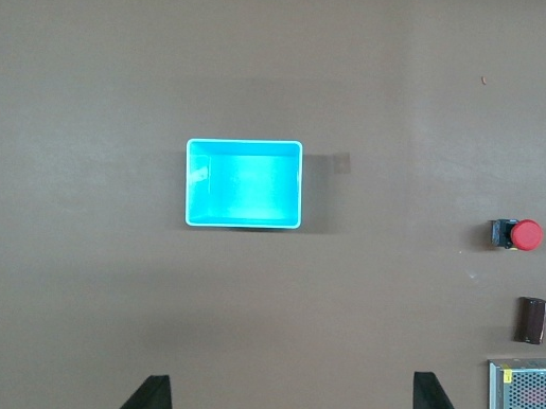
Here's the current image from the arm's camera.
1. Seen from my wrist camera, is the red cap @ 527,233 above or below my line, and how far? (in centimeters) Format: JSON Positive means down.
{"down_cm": -2.6}
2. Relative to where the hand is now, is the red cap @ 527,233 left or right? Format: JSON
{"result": "right"}
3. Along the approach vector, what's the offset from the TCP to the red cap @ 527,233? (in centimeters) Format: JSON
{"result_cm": 33.9}
